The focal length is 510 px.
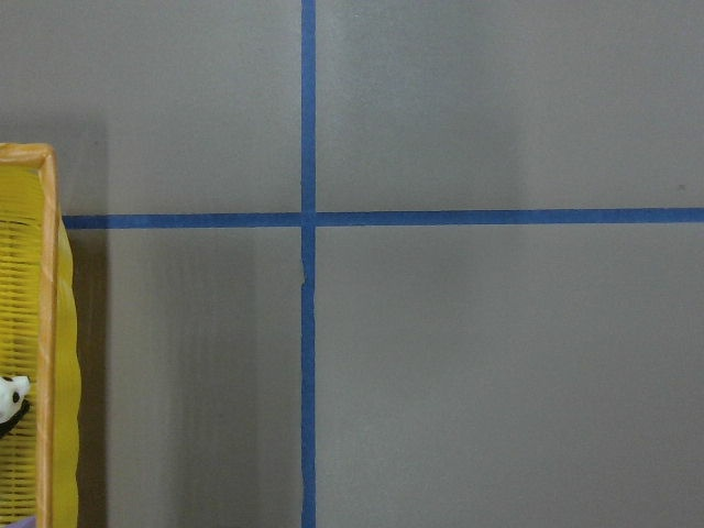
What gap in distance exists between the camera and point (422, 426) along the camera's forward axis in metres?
0.357

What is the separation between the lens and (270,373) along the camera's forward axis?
36.2 cm

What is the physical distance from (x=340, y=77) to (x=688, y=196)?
0.846 feet

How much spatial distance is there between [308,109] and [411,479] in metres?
0.272

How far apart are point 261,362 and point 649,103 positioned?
32.9 centimetres

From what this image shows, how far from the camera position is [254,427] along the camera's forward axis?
361 millimetres

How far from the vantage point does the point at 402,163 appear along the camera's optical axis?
362 mm

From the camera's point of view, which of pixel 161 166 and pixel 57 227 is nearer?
pixel 57 227

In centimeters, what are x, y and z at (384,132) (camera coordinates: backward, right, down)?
(-36.3, 2.2, -9.3)

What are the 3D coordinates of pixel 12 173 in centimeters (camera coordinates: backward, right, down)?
(-30.9, -20.8, -5.4)

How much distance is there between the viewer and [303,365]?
1.184 ft

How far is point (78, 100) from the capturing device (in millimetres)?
371

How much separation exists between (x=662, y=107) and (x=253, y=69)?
291mm

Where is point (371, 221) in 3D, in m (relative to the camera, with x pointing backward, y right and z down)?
(-0.362, 0.013, -0.029)

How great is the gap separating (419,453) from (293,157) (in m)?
0.228

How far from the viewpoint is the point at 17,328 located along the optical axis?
0.358 m

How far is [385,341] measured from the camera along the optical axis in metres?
0.360

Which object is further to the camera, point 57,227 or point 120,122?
point 120,122

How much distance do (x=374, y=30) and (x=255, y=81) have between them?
9.3cm

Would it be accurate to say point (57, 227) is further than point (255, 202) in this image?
No

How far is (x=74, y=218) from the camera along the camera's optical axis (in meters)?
0.368
